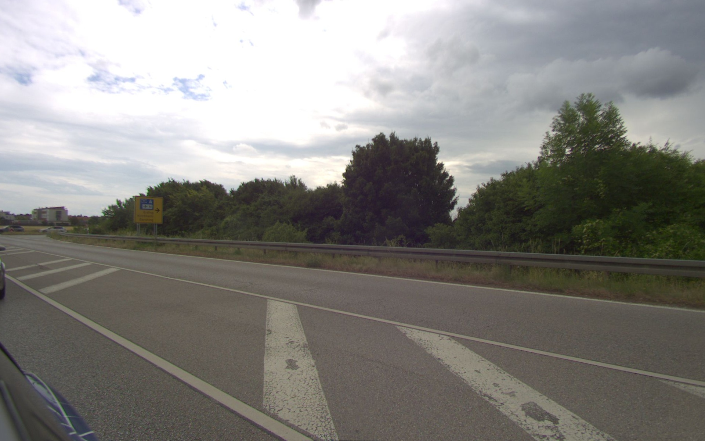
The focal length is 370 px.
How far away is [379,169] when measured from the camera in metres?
23.1

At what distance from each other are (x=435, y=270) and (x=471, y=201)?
18.1 feet

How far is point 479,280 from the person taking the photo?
8.76 m

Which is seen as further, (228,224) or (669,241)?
(228,224)

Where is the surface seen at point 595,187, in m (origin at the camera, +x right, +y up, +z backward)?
(6.79, 0.84, -10.01)

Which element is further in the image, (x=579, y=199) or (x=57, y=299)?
(x=579, y=199)

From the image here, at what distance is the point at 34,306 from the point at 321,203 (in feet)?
76.0

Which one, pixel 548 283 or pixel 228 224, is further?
pixel 228 224

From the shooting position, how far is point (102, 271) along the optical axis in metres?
12.2

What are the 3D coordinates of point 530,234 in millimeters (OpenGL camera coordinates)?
(6218, -489, -12432)

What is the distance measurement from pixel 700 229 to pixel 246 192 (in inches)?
1453

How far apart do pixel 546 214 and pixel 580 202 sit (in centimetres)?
263

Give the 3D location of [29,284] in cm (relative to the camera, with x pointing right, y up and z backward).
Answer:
(-821, -165, -948)

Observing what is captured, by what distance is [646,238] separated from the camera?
947 cm

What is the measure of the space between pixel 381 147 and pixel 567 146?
1401 centimetres

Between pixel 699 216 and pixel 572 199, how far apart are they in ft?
9.65

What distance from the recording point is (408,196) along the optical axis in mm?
22322

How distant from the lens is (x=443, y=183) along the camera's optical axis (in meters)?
23.7

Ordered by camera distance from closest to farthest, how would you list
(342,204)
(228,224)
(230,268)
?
(230,268), (342,204), (228,224)

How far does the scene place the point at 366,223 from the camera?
80.7 ft

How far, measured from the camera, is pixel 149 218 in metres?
28.1

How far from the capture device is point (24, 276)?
11.2 meters

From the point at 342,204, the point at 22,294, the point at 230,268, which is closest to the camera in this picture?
the point at 22,294
